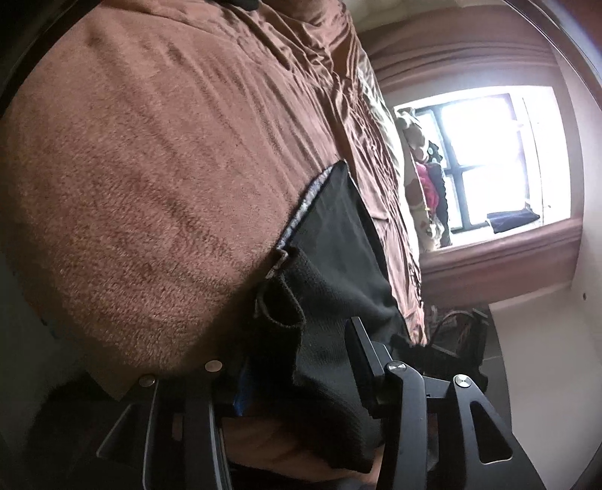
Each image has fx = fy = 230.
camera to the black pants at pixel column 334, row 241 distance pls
23.3 centimeters
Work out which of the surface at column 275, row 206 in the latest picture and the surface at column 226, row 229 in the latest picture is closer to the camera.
the surface at column 226, row 229 in the latest picture
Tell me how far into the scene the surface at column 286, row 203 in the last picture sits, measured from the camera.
17.5 centimeters
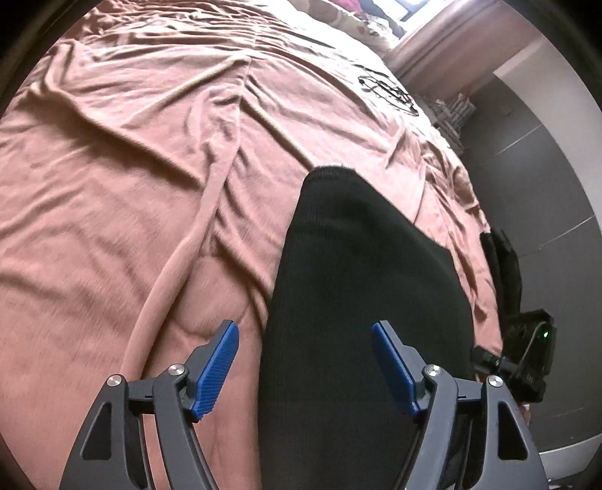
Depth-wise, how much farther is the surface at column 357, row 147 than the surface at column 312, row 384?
17.4 centimeters
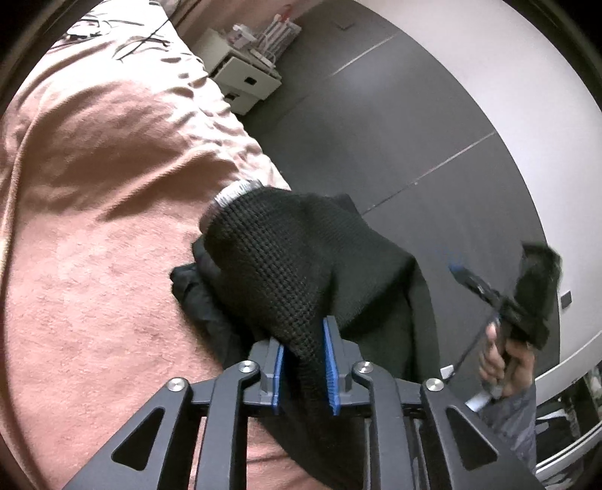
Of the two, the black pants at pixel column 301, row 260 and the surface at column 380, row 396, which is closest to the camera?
the surface at column 380, row 396
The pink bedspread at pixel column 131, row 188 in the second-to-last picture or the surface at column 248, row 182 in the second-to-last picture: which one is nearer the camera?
the pink bedspread at pixel column 131, row 188 in the second-to-last picture
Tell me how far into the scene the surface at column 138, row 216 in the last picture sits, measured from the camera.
14.1 centimeters
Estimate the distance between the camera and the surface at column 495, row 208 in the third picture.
75.9 centimeters
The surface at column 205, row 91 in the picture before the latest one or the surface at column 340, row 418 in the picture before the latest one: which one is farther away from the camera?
the surface at column 205, row 91 in the picture before the latest one
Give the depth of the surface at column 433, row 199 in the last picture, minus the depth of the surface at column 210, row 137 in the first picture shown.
78.0 centimeters
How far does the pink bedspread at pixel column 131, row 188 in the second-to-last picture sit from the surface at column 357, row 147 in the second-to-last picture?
28.9 centimeters
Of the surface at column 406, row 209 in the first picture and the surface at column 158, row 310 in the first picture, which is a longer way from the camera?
the surface at column 406, row 209 in the first picture
